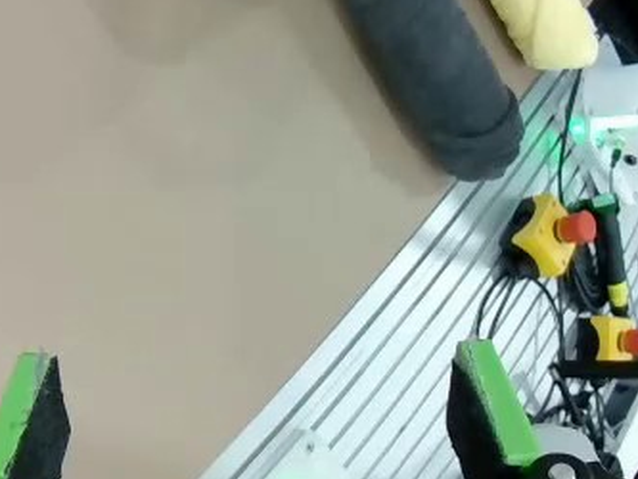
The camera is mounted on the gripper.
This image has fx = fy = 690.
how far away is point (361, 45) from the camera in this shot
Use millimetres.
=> 528 mm.
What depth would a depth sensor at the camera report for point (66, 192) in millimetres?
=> 382 mm.
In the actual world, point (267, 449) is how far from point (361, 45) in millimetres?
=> 369 mm.
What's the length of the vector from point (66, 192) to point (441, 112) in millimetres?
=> 282 mm.
